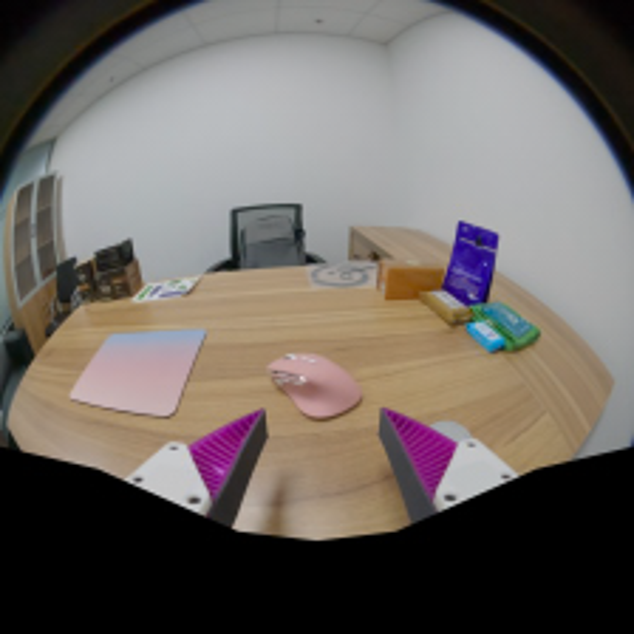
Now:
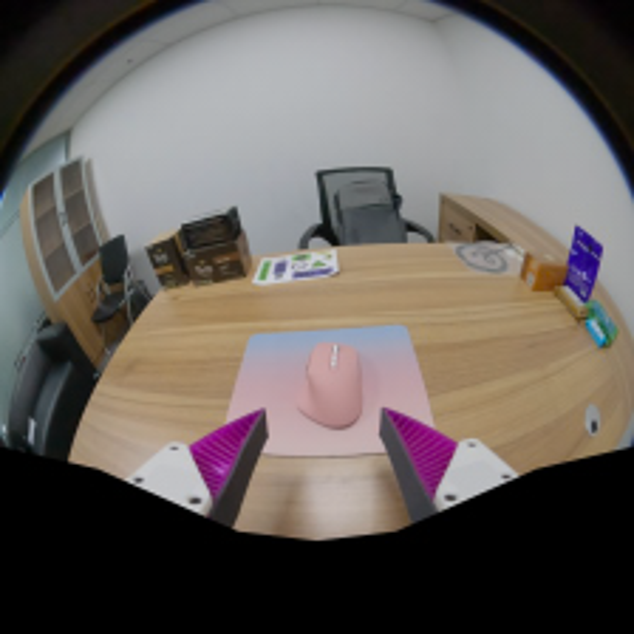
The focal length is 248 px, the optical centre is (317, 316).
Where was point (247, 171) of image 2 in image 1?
[180, 207]
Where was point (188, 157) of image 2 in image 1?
[134, 189]
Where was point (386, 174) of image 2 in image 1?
[295, 209]
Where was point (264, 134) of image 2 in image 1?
[197, 172]
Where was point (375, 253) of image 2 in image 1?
[232, 277]
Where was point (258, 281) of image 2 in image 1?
[136, 300]
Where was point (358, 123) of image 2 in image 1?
[281, 161]
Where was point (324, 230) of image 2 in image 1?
[231, 264]
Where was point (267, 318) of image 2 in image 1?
[126, 324]
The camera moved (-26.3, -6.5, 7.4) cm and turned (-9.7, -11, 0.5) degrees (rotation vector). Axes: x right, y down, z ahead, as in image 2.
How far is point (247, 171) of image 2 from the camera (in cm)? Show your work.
Match in image 1: (180, 207)
Lens distortion: too large to triangulate
Depth ≈ 146.6 cm
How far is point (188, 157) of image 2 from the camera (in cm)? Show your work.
Match in image 1: (134, 189)
Lens distortion: too large to triangulate
Depth ≈ 135.0 cm
